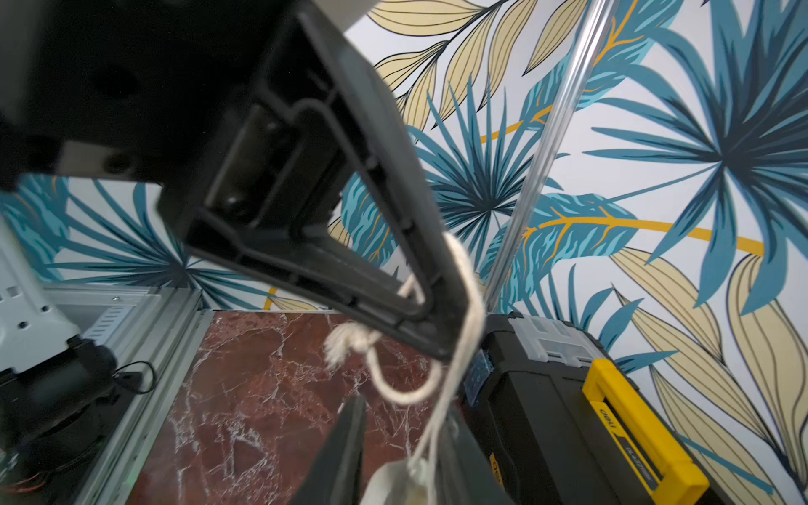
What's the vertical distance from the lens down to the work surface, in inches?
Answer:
17 inches
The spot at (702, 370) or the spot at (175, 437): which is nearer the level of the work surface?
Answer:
the spot at (175, 437)
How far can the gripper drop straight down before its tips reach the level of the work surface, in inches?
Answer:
14 inches
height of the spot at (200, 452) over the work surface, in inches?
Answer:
0 inches
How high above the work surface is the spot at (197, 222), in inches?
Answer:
16 inches
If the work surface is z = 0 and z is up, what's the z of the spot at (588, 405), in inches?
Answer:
7 inches
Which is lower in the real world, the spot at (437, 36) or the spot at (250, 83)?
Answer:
the spot at (250, 83)
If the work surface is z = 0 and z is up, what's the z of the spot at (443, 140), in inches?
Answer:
15 inches
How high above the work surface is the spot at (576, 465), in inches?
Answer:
7 inches
